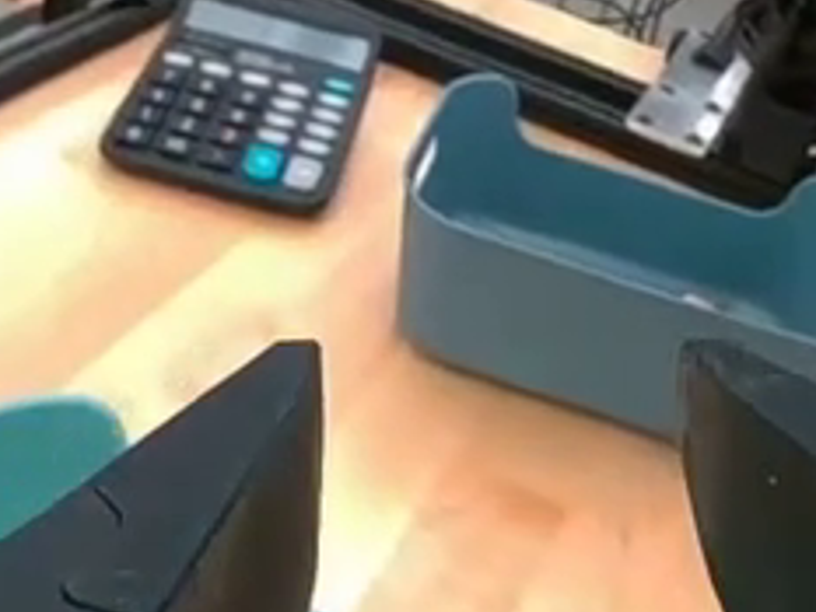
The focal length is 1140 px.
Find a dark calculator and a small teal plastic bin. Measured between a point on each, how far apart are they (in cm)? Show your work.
Dark calculator: at (236, 117), depth ~ 58.7 cm
Small teal plastic bin: at (548, 281), depth ~ 43.8 cm
Difference across the image ~ 16.0 cm
Depth difference = 58.7 - 43.8 = 14.9 cm
Straight-line distance = sqrt(difference across the image**2 + depth difference**2) = sqrt(16.0**2 + 14.9**2) = 21.9 cm
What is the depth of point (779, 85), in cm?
63.3
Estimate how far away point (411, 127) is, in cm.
65.7
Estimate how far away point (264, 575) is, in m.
0.086
